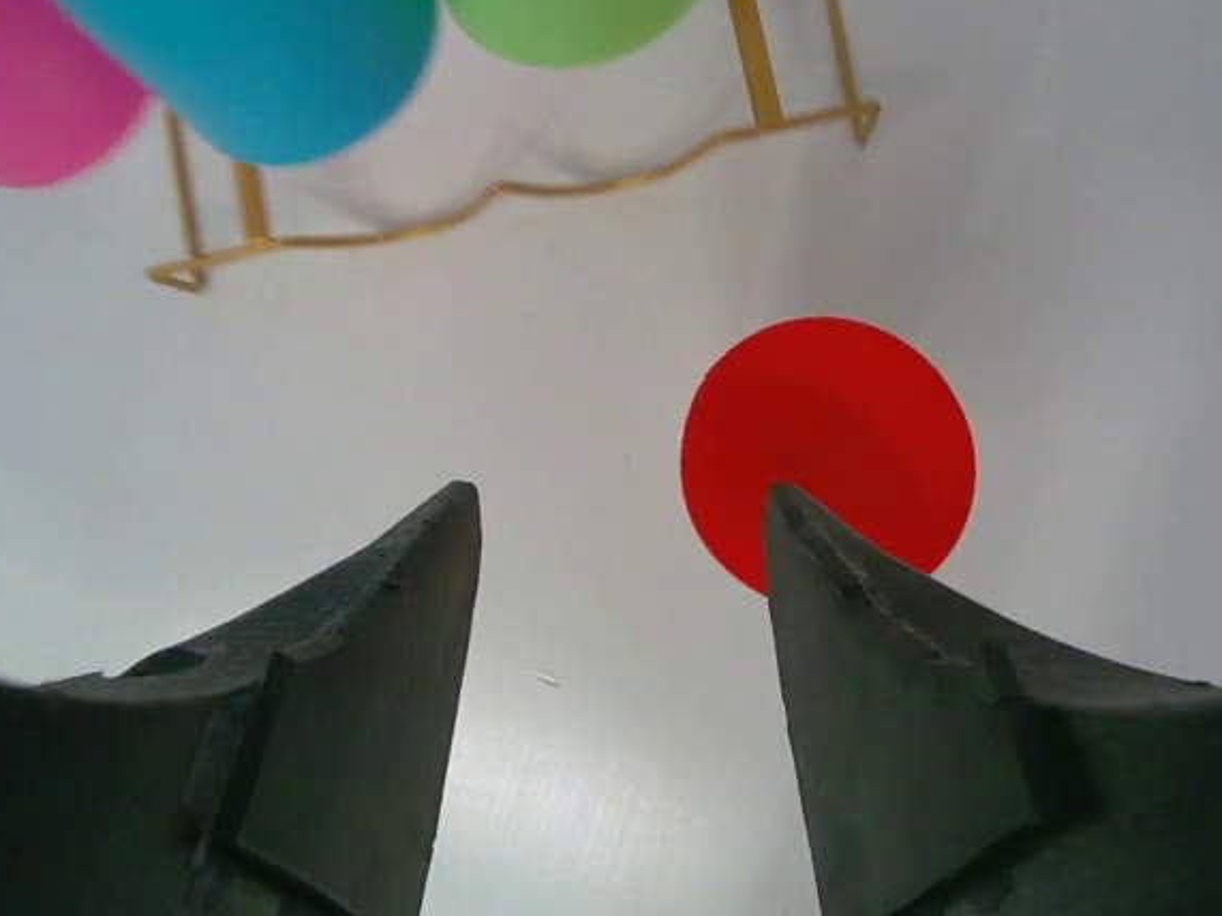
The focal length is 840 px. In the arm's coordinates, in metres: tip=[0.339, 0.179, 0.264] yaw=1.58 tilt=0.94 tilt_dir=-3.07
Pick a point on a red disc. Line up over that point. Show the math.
Red disc: pixel (829, 407)
Spot straight below the gripper: (665, 462)
Offset right in the picture: about 0.053 m
Offset up in the picture: about 0.020 m
Picture right, in the arm's axes = (cos(yaw), sin(yaw)) = (cos(1.58), sin(1.58)) = (-0.009, 1.000)
Picture up, in the arm's axes = (-sin(yaw), cos(yaw)) = (-1.000, -0.009)
Move = offset right * picture right + offset up * picture up = 0.053 * (-0.009, 1.000) + 0.020 * (-1.000, -0.009) = (-0.020, 0.053) m
Target = tip + move = (0.339, 0.179) + (-0.020, 0.053) = (0.319, 0.232) m
Distance to move = sqrt((-0.020)^2 + 0.053^2) = 0.057 m
Lined up before the move (within 0.02 m)? 0.057 >= 0.02, so no
